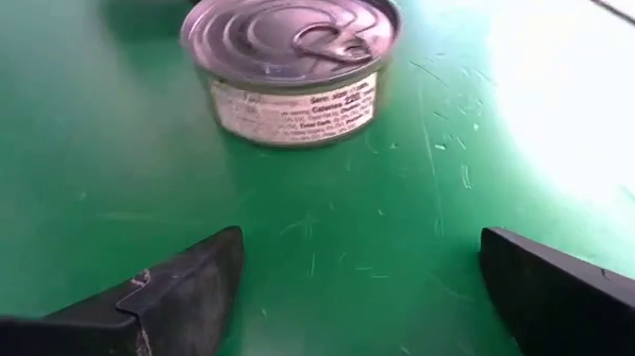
Tell me if the tool tip is pointed at the pull-tab with no more than 27 mm of miss.
no
displacement to the silver can, fingertip origin, gripper axes
27 mm left, then 58 mm up, then 30 mm forward
How far forward, along the gripper's axis, is the pull-tab from the tips of the jaws?
33 mm
